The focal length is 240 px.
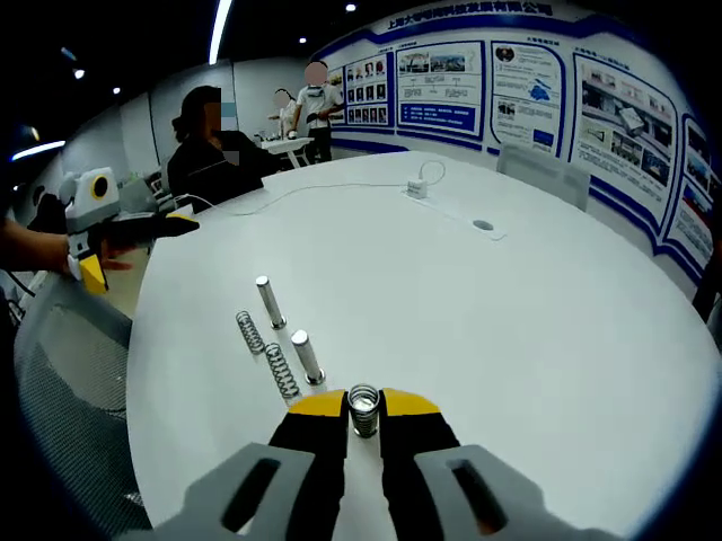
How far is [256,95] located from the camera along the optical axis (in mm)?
3121

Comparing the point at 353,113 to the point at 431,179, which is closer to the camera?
the point at 431,179

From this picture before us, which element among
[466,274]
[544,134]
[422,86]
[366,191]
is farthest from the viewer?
[422,86]

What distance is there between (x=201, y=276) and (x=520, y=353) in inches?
16.57

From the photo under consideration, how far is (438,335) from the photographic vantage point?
215mm

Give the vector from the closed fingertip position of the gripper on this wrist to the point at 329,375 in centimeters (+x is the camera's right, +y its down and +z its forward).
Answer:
(-3.3, 1.9, 6.0)

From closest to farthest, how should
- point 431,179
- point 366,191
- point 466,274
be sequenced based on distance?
point 466,274, point 366,191, point 431,179

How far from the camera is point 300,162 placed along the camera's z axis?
2284 mm

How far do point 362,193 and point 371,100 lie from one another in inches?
119.11

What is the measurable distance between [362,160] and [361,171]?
19.3 cm

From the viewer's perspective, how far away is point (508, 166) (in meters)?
0.786

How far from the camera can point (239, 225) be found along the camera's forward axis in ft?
1.391

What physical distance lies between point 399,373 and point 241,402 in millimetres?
136

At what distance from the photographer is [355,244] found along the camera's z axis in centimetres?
34.8

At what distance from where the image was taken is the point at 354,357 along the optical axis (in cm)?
20.0

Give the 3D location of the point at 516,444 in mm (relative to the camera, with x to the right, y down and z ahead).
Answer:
(117, 128, 123)

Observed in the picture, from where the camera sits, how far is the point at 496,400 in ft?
0.515

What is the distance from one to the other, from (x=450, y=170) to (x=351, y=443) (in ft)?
2.794

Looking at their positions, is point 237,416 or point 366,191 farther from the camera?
point 366,191

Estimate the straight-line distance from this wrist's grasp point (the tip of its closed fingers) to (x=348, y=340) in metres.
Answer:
0.091

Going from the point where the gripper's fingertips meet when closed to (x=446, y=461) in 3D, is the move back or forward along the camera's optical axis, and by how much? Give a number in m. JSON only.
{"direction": "back", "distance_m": 0.077}

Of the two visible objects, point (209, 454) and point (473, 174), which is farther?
point (473, 174)

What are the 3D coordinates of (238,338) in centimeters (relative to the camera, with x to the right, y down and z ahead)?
(-12.9, 6.0, 21.4)

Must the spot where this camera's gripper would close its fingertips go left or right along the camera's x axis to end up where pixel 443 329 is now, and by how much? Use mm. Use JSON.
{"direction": "right", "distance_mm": 73}

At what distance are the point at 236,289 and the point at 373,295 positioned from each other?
17.6 centimetres

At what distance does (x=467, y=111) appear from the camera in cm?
166.9

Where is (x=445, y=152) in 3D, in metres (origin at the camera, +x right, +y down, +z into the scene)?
(0.845, -1.341, 2.155)
